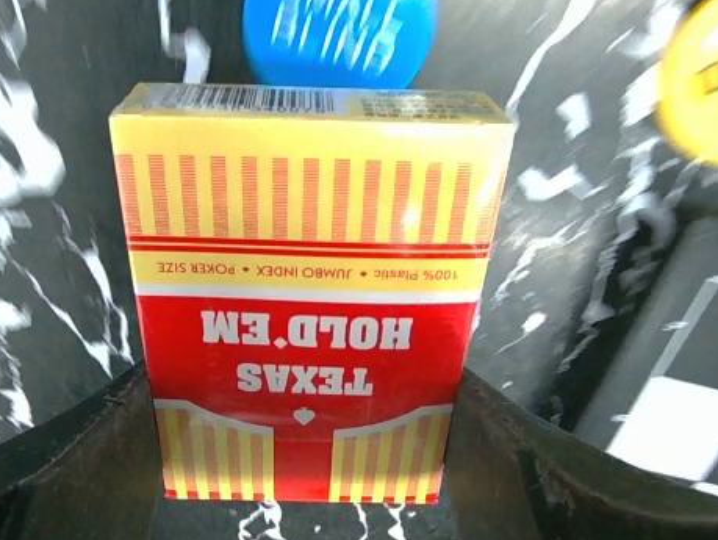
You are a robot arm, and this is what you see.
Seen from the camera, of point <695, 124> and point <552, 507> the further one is point <695, 124>.
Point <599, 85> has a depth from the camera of 18 cm.
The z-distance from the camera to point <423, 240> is 11 cm.
